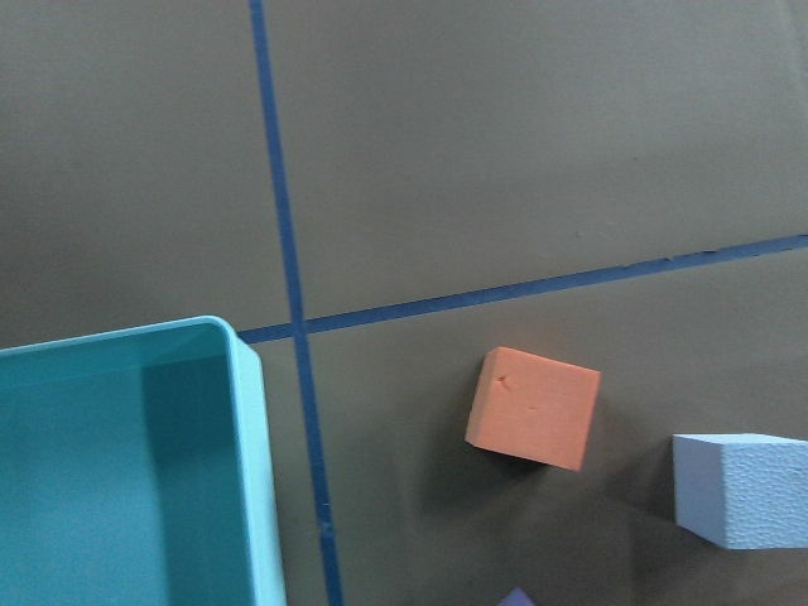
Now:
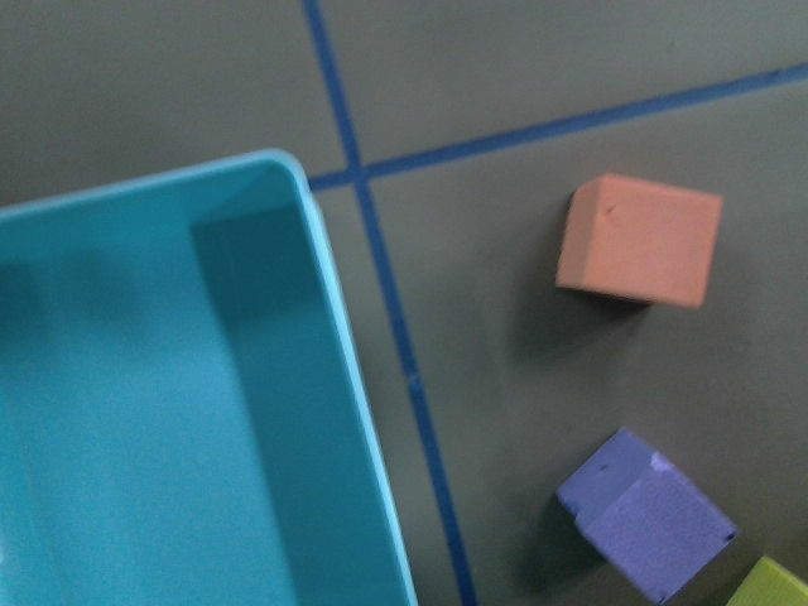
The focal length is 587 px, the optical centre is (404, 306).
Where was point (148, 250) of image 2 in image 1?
[100, 389]
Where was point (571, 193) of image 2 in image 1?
[483, 356]
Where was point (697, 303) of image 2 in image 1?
[576, 468]
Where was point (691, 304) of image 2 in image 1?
[572, 468]
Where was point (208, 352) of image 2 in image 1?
[143, 488]
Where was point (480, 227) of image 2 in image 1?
[401, 384]
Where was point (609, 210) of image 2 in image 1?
[502, 379]
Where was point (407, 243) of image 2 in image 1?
[335, 394]
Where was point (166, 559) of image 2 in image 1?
out of view
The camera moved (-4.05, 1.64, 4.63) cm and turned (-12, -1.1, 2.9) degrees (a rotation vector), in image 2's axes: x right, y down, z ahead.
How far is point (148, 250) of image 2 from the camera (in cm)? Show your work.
Match in image 1: (100, 389)
Lens distortion: small
With the camera's turn undone = (100, 389) rotated by (12, 1.1, -2.9) degrees = (119, 280)
Parallax in y = 280 - 250 = 30 px
Pixels from centre = 280 - 306 = -26 px
Depth = (focal length * move down - pixels from centre * move ahead) / parallax = (587 * 1.64 - (-26) * 4.63) / 30 = (962.68 - (-120.38)) / 30 = 1083.06 / 30 = 36.1 cm
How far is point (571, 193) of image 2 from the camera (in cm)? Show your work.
Match in image 1: (483, 356)
Lens distortion: small
With the camera's turn undone = (483, 356) rotated by (12, 1.1, -2.9) degrees = (494, 228)
Parallax in x = 494 - 571 = -77 px
Pixels from centre = 494 - 404 = 90 px
Depth = (focal length * move right - pixels from centre * move ahead) / parallax = (587 * (-4.05) - 90 * 4.63) / (-77) = (-2377.35 - 416.7) / (-77) = -2794.05 / (-77) = 36.3 cm
